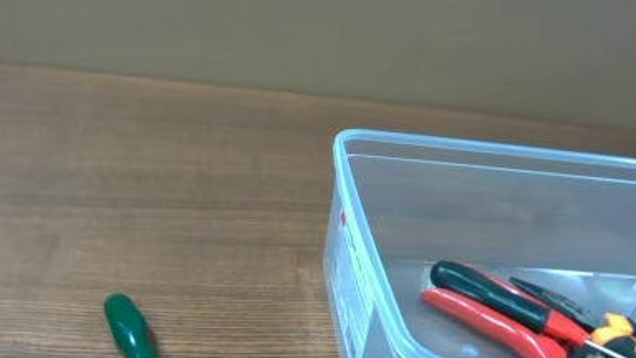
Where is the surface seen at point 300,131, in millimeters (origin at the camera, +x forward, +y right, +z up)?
(542, -18, 47)

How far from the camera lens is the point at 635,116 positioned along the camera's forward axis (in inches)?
28.31

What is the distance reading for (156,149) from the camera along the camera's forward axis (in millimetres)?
465

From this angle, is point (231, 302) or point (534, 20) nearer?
point (231, 302)

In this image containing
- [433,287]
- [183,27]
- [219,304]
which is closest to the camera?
[219,304]

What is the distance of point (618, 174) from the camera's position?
0.380 metres

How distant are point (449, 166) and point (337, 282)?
4.42 inches

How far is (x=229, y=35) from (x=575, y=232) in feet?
1.275

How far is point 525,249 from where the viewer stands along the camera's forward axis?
0.405 metres

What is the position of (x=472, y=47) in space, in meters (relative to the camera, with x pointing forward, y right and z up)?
(0.633, 0.176, 0.150)

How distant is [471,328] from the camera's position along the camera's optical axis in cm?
34.8

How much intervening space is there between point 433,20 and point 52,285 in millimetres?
475

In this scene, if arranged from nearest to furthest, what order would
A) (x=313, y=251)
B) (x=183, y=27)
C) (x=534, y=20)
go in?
(x=313, y=251), (x=183, y=27), (x=534, y=20)

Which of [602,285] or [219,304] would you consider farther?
[602,285]

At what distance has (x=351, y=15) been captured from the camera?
59.2 centimetres

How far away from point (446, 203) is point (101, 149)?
0.285 metres

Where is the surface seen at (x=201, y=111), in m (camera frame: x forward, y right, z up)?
(0.542, -0.118, 0.067)

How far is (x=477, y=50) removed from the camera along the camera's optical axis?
63.6cm

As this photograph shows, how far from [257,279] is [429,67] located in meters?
0.386

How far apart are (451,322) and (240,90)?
0.362 metres

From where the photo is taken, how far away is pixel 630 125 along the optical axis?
72.6 centimetres

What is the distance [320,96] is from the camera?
628 mm

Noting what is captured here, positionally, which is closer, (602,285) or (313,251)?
(313,251)
